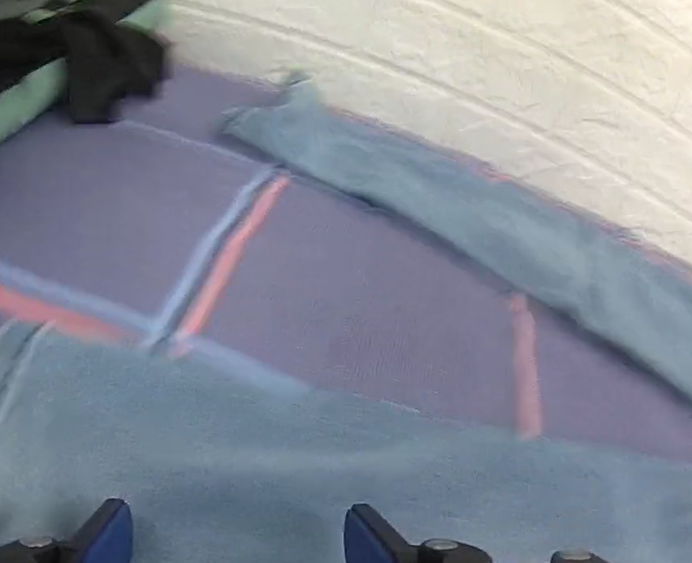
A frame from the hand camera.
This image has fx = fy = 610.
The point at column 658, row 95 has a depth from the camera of 49.8 centimeters.
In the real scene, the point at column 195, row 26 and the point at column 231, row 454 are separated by 45.4 centimeters, point to point.
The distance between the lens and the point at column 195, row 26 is 50.9 centimeters.
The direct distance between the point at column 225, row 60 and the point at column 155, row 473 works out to 45.3 centimeters.
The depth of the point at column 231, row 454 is 17.4 centimeters.
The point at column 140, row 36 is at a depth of 37.3 centimeters.
